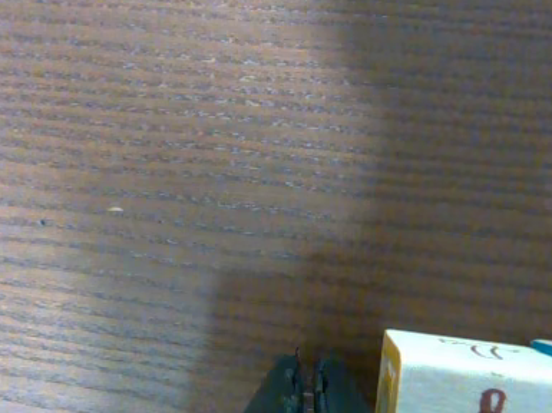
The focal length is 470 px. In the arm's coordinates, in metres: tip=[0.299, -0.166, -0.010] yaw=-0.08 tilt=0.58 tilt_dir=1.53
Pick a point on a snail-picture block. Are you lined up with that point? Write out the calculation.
Snail-picture block: at (489, 407)
Going straight down, the gripper lands at: (307, 376)
Offset right in the picture ≈ 0.029 m
Offset up in the picture ≈ 0.001 m
Picture right, in the arm's axes = (cos(yaw), sin(yaw)) = (cos(-0.08), sin(-0.08)) = (0.997, -0.080)
Picture up, in the arm's axes = (-sin(yaw), cos(yaw)) = (0.080, 0.997)
Move = offset right * picture right + offset up * picture up = 0.029 * (0.997, -0.080) + 0.001 * (0.080, 0.997) = (0.029, -0.001) m
Goal = tip + move = (0.299, -0.166) + (0.029, -0.001) = (0.328, -0.167) m
Distance to move = sqrt(0.029^2 + (-0.001)^2) = 0.029 m
Lined up (within 0.02 m)? 0.029 >= 0.02, so no
